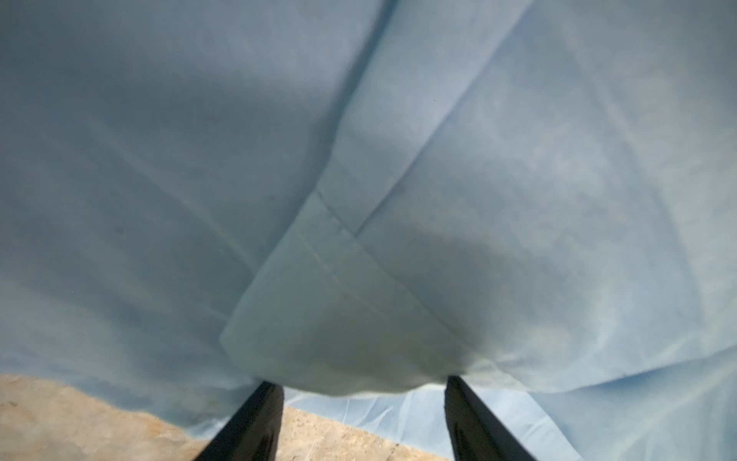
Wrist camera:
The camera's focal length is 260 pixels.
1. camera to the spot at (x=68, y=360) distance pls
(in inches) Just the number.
3.9
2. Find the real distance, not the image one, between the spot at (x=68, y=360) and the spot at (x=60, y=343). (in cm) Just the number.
0.8
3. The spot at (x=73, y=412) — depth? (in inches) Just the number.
4.1
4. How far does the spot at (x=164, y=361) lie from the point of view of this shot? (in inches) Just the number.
4.2
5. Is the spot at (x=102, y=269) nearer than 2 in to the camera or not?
No.
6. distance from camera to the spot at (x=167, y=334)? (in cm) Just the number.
10.2
